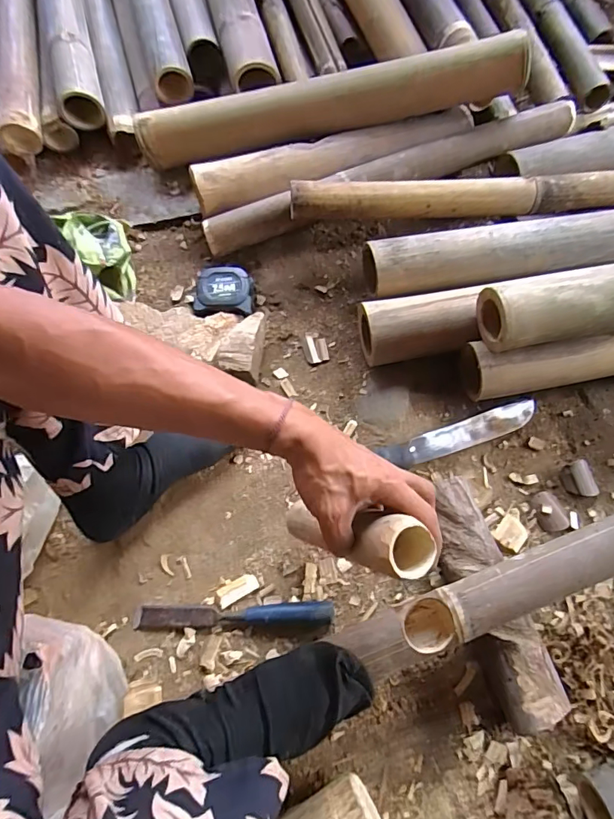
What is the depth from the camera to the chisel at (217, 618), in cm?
53.9
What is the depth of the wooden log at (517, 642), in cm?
54.3
